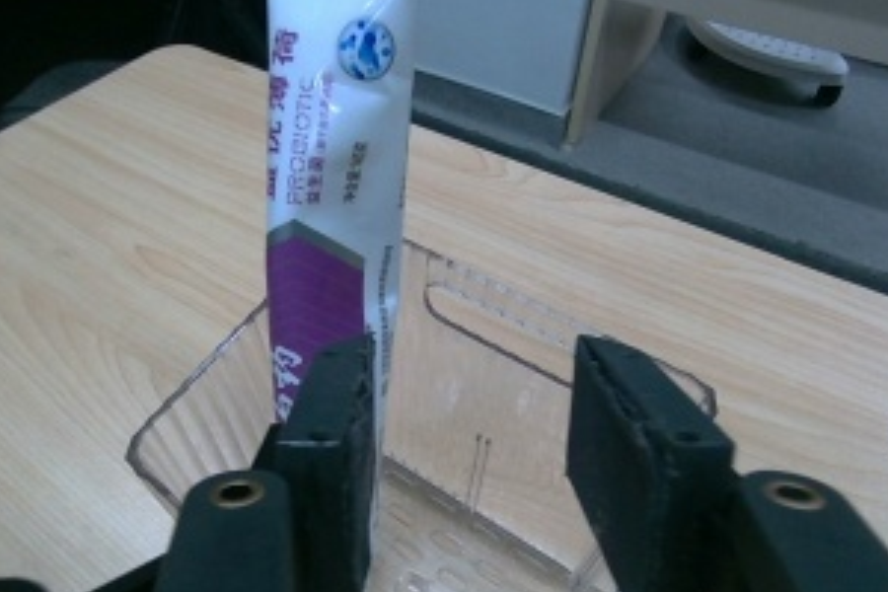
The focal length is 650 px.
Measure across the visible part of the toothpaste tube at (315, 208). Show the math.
Real span ≈ 3.3 cm
Opposite edges: (269, 207), (399, 210)
Span in the image = √((399 - 269)² + (210 - 207)²) = 130 px
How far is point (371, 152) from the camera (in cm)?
15.1
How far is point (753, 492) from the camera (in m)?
0.07
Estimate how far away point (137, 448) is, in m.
0.15
